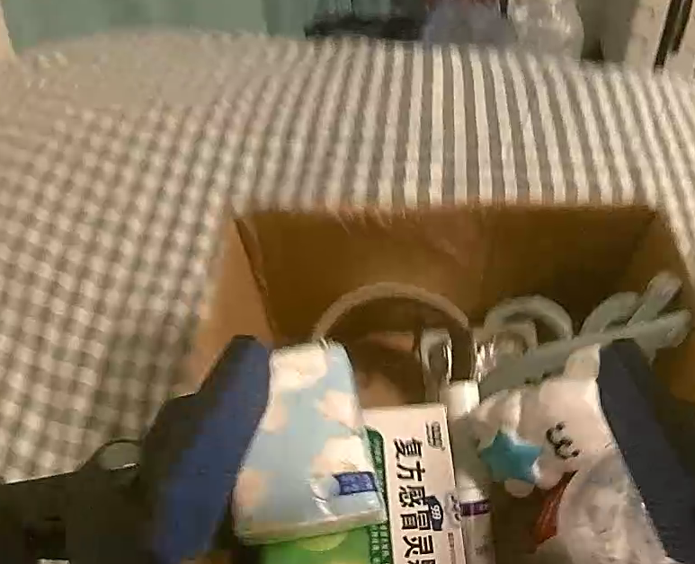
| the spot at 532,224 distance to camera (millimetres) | 254 |
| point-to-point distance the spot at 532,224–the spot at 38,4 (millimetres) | 712 |
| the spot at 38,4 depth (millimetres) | 601 |
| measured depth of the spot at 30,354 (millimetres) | 316 |
